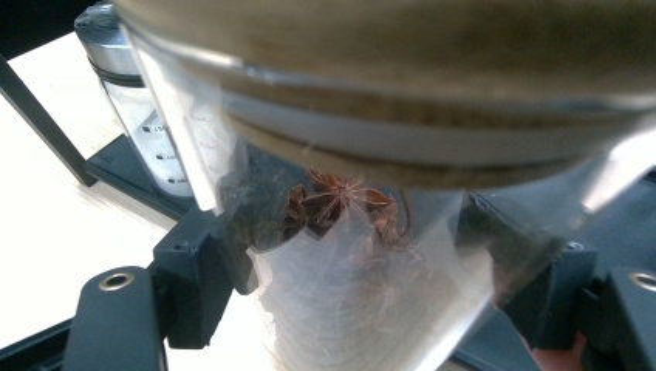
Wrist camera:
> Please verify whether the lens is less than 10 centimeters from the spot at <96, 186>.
nope
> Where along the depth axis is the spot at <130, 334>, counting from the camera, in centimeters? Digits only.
5.1
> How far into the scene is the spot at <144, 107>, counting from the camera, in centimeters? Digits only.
16.5
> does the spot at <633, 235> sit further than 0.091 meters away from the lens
yep
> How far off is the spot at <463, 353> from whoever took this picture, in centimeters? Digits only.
16.7
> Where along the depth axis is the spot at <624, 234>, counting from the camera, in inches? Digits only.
8.5
